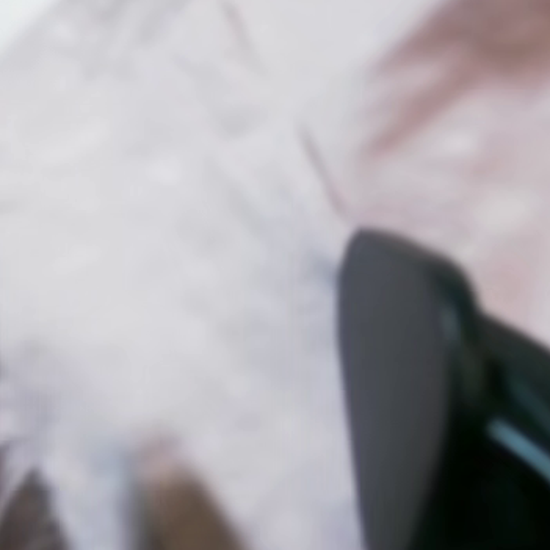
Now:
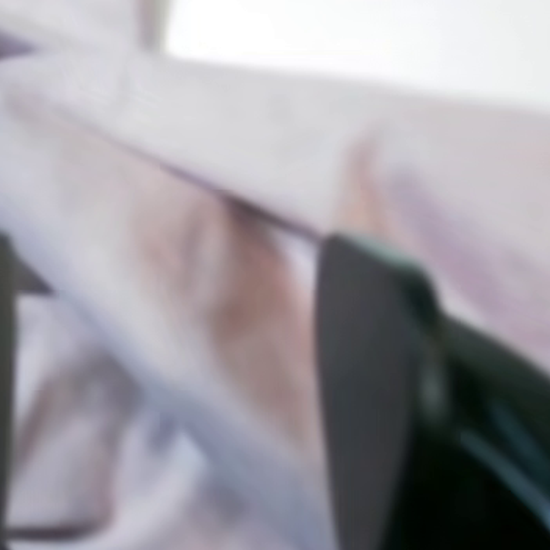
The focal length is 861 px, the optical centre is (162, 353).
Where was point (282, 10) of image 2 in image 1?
out of view
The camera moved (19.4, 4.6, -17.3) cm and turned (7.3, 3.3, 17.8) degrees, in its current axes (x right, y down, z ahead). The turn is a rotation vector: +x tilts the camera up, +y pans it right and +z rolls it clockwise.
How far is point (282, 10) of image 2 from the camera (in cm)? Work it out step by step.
In image 1: out of view, so can't triangulate
Depth by eye ~ 23.9 cm
